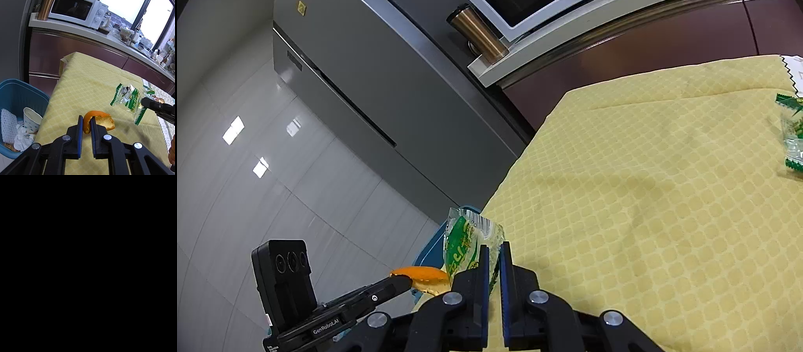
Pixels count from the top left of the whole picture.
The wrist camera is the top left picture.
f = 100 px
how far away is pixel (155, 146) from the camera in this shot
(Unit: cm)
Approx. 19.3 centimeters.
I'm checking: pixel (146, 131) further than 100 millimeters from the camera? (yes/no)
Yes.
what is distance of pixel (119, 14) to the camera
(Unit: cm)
Approx. 104.2 centimeters.
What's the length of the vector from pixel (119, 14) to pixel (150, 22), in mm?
Approx. 626 millimeters.
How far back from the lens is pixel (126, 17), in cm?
Approx. 108.1 centimeters.
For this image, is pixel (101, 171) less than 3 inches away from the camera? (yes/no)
No.
